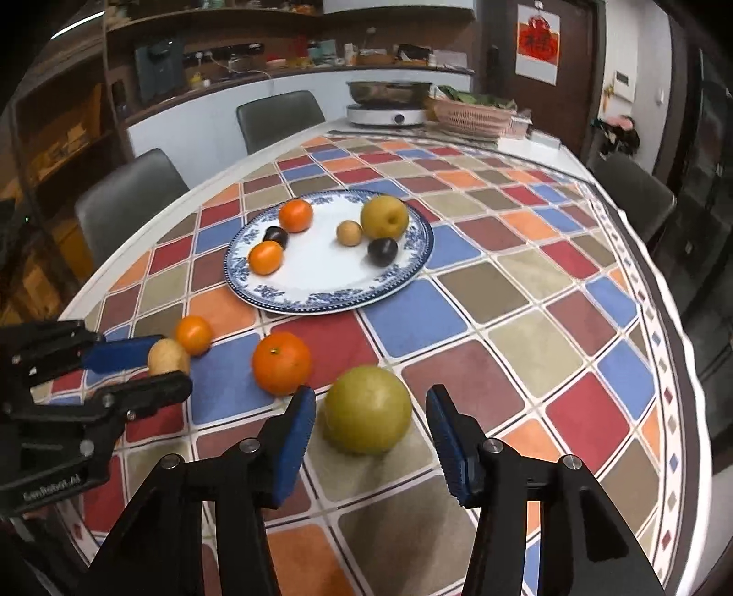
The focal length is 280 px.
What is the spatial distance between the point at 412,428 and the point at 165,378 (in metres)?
0.142

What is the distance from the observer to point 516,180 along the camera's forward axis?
431 millimetres

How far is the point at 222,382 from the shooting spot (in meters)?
0.186

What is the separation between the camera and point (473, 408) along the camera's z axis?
17.1 centimetres

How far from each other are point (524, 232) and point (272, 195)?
1.195ft

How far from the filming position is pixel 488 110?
0.512 m

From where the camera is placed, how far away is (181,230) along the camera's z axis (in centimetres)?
34.8

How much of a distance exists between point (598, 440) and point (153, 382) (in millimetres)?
278

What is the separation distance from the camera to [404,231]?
0.286 m

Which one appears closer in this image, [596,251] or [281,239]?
[281,239]

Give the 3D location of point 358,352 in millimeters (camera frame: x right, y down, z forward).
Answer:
(-9, 26, 202)

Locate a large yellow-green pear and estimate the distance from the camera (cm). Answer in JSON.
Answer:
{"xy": [369, 409], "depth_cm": 13.0}

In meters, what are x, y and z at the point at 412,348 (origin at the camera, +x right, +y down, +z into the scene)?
(0.031, 0.024, 0.203)

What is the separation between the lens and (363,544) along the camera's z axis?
0.118 meters

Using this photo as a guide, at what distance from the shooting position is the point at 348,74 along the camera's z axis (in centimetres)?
143.3

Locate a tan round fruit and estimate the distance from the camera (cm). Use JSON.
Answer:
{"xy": [167, 356], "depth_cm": 11.7}

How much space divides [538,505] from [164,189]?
3.448 ft

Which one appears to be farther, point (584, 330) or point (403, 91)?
point (403, 91)

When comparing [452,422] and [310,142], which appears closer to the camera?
[452,422]

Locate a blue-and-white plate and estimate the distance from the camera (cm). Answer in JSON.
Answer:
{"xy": [321, 294], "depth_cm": 23.0}
